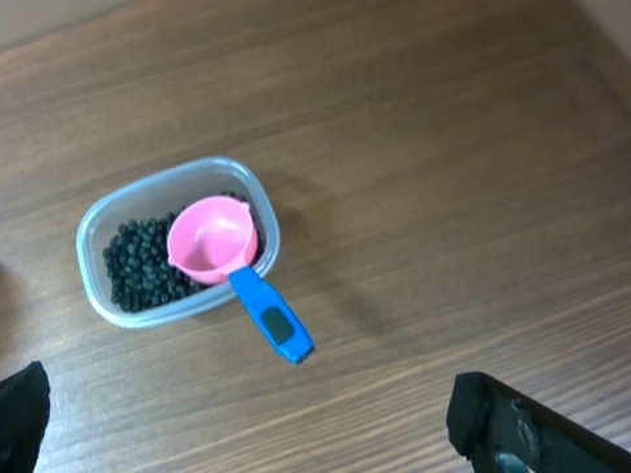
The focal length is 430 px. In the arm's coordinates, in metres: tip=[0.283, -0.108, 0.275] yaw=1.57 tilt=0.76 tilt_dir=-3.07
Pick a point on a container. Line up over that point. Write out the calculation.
Container: pixel (157, 196)
Going straight down, the gripper lands at: (280, 385)
Error right in the image ≈ -0.104 m
Error up in the image ≈ 0.157 m
Image right, in the arm's axes = (cos(yaw), sin(yaw)) = (cos(1.57), sin(1.57)) = (0.001, 1.000)
Image up, in the arm's axes = (-sin(yaw), cos(yaw)) = (-1.000, 0.001)
Move = error right · image right + error up · image up = -0.104 · (0.001, 1.000) + 0.157 · (-1.000, 0.001) = (-0.157, -0.104) m
Target = tip + move = (0.283, -0.108) + (-0.157, -0.104) = (0.126, -0.212) m
Distance to move = √((-0.157)² + (-0.104)²) = 0.188 m
Already lined up (within 0.02 m)? 0.188 ≥ 0.02, so no
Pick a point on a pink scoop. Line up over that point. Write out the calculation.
Pink scoop: pixel (212, 238)
Going straight down, the gripper lands at: (280, 385)
Error right in the image ≈ -0.055 m
Error up in the image ≈ 0.119 m
Image right, in the arm's axes = (cos(yaw), sin(yaw)) = (cos(1.57), sin(1.57)) = (0.001, 1.000)
Image up, in the arm's axes = (-sin(yaw), cos(yaw)) = (-1.000, 0.001)
Move = error right · image right + error up · image up = -0.055 · (0.001, 1.000) + 0.119 · (-1.000, 0.001) = (-0.119, -0.055) m
Target = tip + move = (0.283, -0.108) + (-0.119, -0.055) = (0.164, -0.163) m
Distance to move = √((-0.119)² + (-0.055)²) = 0.131 m
Already lined up (within 0.02 m)? 0.131 ≥ 0.02, so no
